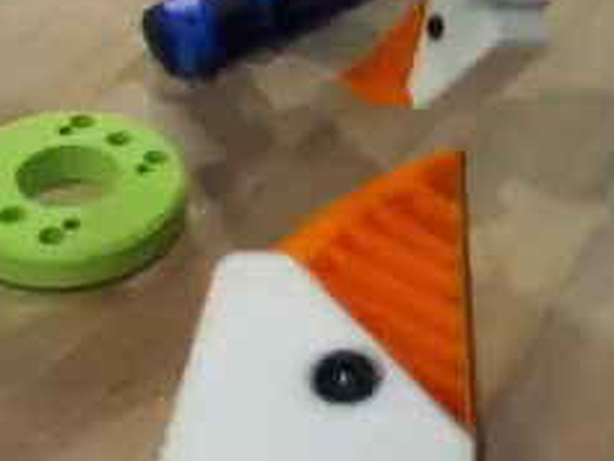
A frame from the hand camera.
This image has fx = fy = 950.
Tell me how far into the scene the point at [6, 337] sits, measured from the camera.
The point at [6, 337] sits about 35.8 cm away.
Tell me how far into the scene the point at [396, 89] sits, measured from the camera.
The point at [396, 89] sits about 38.0 cm away.
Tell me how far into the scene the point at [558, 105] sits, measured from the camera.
The point at [558, 105] sits about 48.8 cm away.
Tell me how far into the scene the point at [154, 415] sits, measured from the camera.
The point at [154, 415] sits about 33.7 cm away.
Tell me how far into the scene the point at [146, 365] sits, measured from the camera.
The point at [146, 365] sits about 35.2 cm away.
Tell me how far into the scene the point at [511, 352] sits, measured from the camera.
The point at [511, 352] sits about 36.5 cm away.
